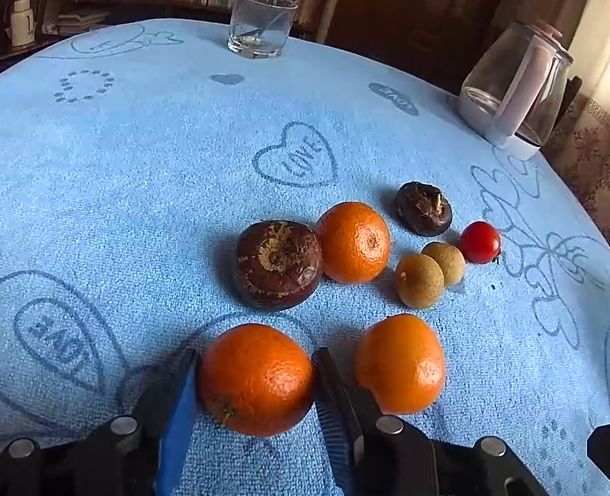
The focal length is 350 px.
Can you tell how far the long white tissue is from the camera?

I can't find the long white tissue in this picture.

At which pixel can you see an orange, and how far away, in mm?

column 256, row 378, 97mm

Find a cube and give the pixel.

I can't answer that: there isn't a cube in the photo.

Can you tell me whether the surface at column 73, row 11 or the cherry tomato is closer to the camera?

the cherry tomato

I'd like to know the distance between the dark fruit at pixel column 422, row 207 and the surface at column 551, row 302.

139mm

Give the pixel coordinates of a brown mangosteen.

column 277, row 263

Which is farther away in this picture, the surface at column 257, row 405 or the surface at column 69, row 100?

the surface at column 69, row 100

